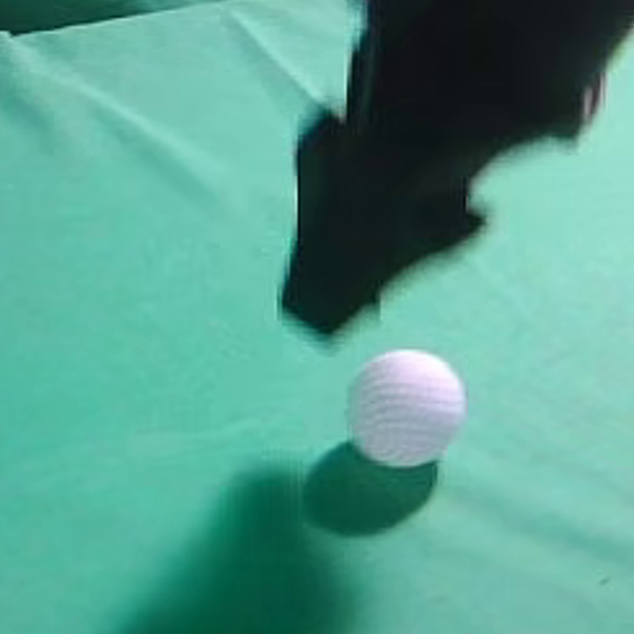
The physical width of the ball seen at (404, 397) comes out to 3.7 centimetres.
